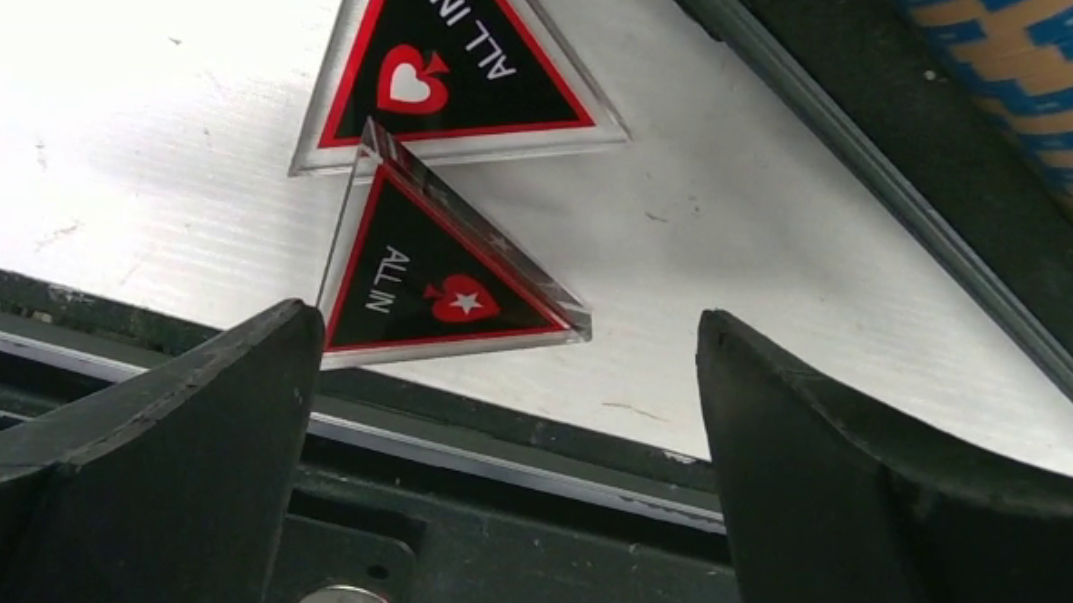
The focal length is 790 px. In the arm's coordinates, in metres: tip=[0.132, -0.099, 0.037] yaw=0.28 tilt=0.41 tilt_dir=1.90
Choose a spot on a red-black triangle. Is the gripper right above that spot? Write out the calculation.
Red-black triangle: at (452, 77)
Where the gripper would land: (511, 253)
Gap right in the image ≈ -0.011 m
Gap up in the image ≈ 0.039 m
Image right, in the arm's axes = (cos(yaw), sin(yaw)) = (cos(0.28), sin(0.28)) = (0.961, 0.276)
Image up, in the arm's axes = (-sin(yaw), cos(yaw)) = (-0.276, 0.961)
Move = gap right × image right + gap up × image up = -0.011 × (0.961, 0.276) + 0.039 × (-0.276, 0.961) = (-0.021, 0.034) m
Goal = tip + move = (0.132, -0.099) + (-0.021, 0.034) = (0.111, -0.065) m
Distance to move = √((-0.021)² + 0.034²) = 0.040 m
Lined up (within 0.02 m)? 0.040 ≥ 0.02, so no
